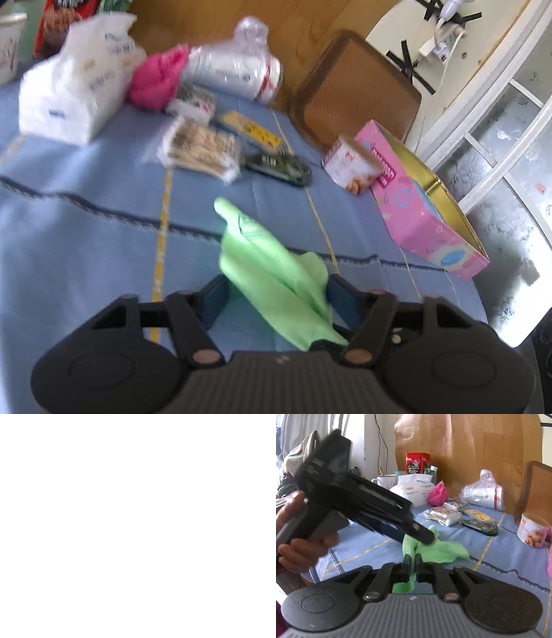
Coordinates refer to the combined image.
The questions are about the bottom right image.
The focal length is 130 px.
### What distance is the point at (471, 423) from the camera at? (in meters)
about 0.394 m

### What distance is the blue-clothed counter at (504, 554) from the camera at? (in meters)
about 0.193 m

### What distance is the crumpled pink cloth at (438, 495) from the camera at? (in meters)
about 0.376 m

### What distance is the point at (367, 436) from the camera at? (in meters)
about 0.647 m

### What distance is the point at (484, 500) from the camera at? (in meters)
about 0.413 m

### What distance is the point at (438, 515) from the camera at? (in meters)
about 0.296 m

